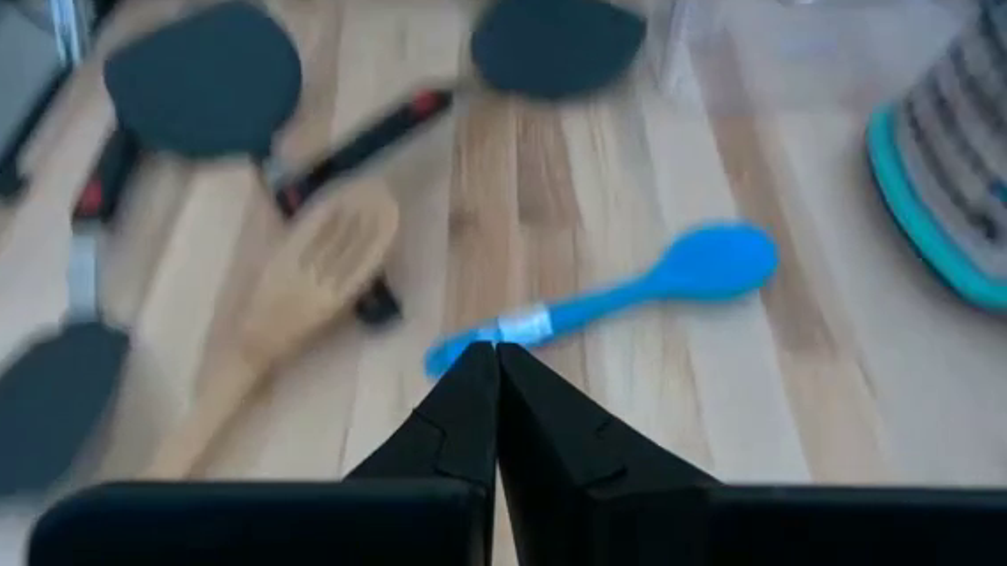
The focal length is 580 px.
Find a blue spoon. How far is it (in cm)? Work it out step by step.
Position in the image: (620, 298)
Edge pixels: (485, 324), (774, 246)
Apparent size = sqrt((774 - 485)^2 + (324 - 246)^2) = 299 px
Real size ≈ 16.4 cm
Depth = focal length * real size / apparent size = 580 * 16.4 / 299 = 31.8 cm
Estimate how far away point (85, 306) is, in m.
0.33
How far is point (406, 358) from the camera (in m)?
0.31
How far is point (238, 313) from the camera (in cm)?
33.1
